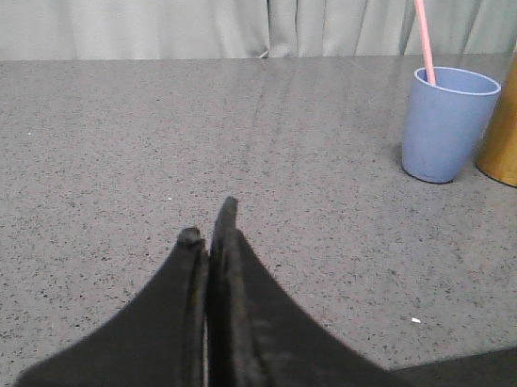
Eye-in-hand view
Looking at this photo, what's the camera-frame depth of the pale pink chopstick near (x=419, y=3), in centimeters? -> 46.4 centimeters
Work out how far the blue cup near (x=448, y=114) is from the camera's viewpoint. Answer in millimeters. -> 439 millimeters
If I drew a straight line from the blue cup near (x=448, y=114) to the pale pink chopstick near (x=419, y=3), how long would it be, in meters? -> 0.117 meters
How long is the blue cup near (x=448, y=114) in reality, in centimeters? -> 12.0 centimeters
